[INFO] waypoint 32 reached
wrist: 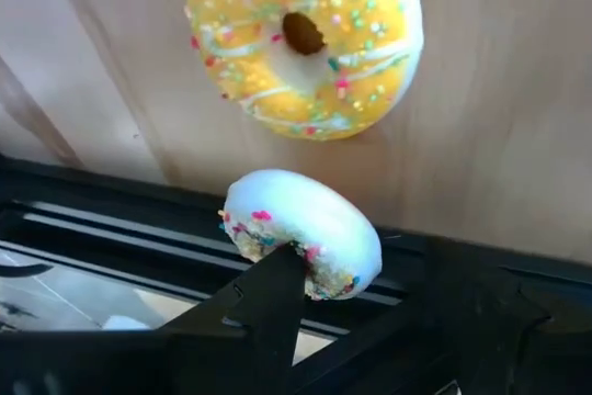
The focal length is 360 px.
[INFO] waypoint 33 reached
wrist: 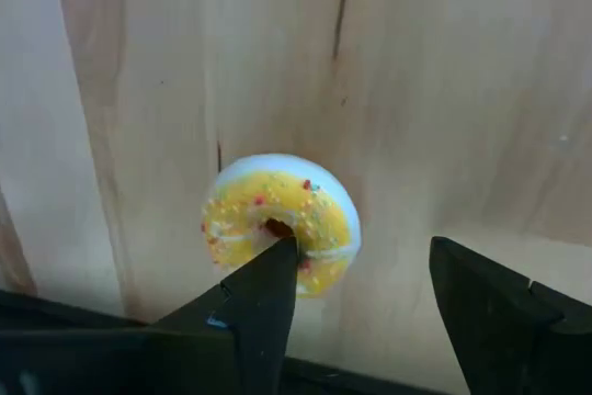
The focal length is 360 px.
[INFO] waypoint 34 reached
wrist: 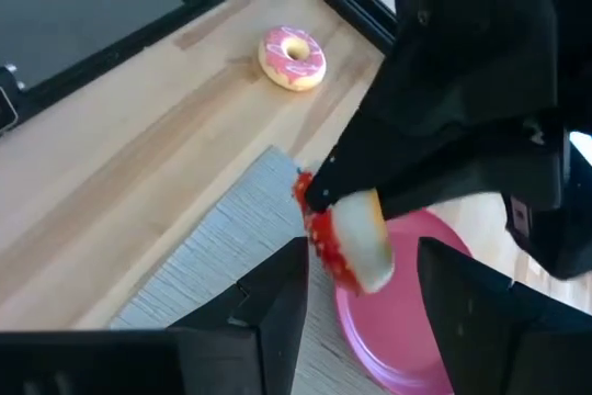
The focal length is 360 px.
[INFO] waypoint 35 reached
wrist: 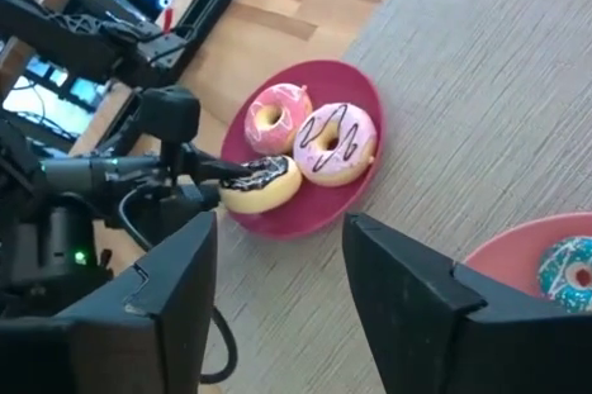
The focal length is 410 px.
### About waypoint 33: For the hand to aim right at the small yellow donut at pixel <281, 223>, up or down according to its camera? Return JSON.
{"answer": "up"}

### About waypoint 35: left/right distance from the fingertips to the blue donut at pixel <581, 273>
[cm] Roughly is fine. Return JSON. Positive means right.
{"right_cm": 18}

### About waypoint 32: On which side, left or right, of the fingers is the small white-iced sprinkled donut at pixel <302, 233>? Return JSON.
{"answer": "left"}

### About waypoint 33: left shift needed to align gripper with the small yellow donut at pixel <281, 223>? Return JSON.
{"answer": true}

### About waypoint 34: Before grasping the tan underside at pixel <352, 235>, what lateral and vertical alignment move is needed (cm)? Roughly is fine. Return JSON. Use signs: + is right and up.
{"right_cm": -1, "up_cm": 1}

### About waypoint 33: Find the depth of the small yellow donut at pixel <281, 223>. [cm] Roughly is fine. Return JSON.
{"answer_cm": 10}

